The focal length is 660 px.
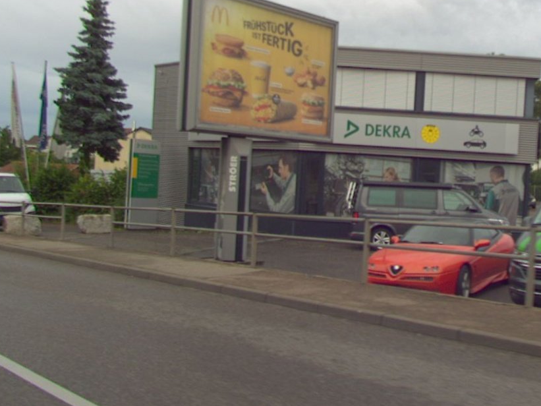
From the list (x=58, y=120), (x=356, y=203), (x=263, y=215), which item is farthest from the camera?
(x=58, y=120)

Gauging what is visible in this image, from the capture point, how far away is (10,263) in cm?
1363

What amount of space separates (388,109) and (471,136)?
9.58 feet

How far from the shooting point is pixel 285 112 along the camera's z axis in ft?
47.1

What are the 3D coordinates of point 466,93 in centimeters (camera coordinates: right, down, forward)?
(664, -359, 2140)

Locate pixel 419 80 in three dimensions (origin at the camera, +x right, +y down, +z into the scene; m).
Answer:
(5.03, -4.02, 21.64)

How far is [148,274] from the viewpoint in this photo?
10.8 m

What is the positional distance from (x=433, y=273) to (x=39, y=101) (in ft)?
93.6

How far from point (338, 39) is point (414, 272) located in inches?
270

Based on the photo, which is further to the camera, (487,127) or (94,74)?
(94,74)

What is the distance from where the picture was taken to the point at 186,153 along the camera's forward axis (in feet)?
91.4

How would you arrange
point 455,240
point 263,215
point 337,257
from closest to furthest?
point 263,215, point 455,240, point 337,257

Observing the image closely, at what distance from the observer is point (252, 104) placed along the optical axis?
13.8 m

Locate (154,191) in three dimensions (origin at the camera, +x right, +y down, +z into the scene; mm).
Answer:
(-4719, -506, 28589)

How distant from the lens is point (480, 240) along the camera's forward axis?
10980mm

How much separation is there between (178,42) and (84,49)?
23.8m

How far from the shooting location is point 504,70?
2115cm

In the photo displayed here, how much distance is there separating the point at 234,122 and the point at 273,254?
5411 millimetres

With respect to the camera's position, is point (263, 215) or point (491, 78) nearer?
point (263, 215)

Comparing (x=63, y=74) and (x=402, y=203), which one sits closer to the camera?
(x=402, y=203)

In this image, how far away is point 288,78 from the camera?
1433 cm

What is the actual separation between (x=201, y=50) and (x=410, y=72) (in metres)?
10.7

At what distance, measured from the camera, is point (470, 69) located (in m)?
21.2
